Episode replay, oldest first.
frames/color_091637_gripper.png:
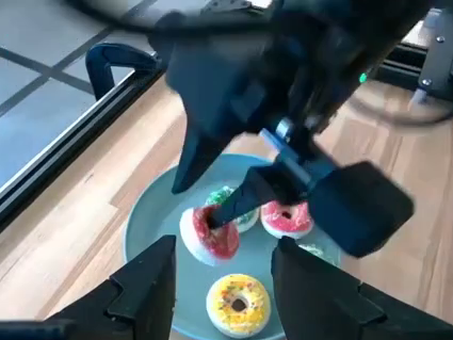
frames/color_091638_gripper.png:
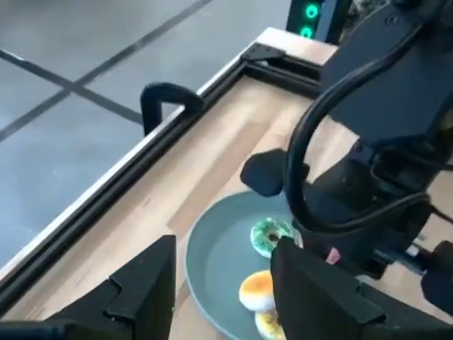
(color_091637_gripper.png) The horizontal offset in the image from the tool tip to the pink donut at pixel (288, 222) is 7.0 centimeters right.
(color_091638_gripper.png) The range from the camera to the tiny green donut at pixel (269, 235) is 38.7 centimeters.
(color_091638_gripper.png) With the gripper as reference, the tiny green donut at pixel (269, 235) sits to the right.
